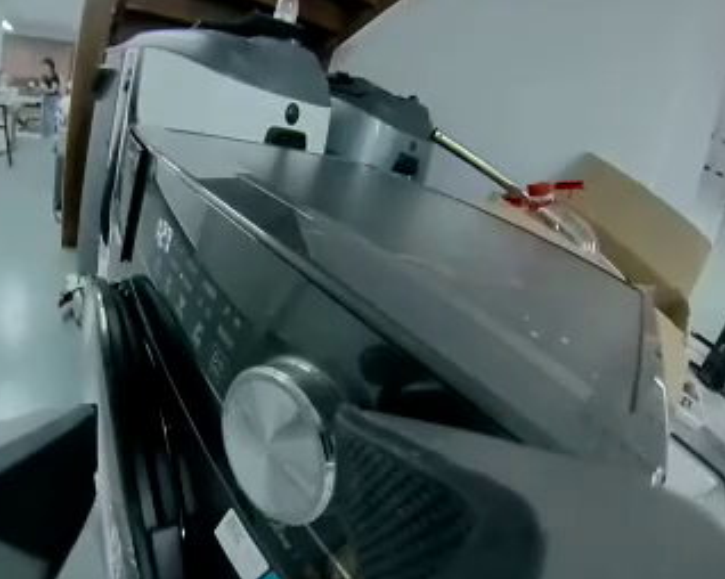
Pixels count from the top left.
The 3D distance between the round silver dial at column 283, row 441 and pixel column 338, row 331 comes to 4.7 centimetres.
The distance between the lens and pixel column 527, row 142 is 135.9 centimetres.
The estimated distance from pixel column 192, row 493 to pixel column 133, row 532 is 5.3 centimetres.
